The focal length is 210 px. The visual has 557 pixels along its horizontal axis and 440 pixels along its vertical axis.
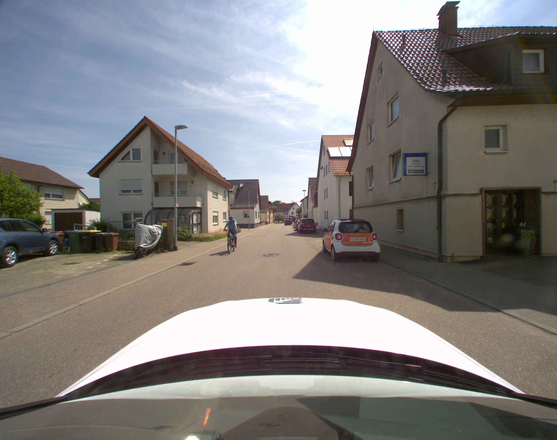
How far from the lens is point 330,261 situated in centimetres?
746

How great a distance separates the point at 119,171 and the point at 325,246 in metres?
18.4

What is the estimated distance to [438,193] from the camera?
6.73 m

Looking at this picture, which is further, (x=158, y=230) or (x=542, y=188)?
(x=158, y=230)

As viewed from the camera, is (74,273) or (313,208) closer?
(74,273)

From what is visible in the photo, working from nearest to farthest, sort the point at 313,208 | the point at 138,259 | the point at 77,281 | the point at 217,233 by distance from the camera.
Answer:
the point at 77,281
the point at 138,259
the point at 217,233
the point at 313,208

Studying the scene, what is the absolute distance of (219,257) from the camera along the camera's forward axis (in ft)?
29.1

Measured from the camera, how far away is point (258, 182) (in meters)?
42.2

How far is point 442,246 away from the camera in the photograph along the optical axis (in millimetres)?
6720

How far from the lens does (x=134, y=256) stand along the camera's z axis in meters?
8.39

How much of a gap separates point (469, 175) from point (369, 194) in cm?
612

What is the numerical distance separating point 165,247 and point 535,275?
43.2ft

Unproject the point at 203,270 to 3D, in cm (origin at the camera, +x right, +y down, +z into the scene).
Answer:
(-245, 158, 649)

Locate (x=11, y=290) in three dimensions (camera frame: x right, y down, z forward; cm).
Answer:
(-609, 160, 469)

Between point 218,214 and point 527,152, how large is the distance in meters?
21.1

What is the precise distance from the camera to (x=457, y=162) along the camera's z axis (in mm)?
6554

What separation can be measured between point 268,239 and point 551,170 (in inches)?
547

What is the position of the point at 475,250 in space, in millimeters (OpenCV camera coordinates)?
(6065, 975, 6536)

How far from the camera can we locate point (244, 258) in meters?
8.28

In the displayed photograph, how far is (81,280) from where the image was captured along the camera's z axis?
5.39 m

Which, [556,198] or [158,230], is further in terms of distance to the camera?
[158,230]

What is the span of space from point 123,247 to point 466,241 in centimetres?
1458

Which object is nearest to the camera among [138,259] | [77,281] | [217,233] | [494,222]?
[77,281]
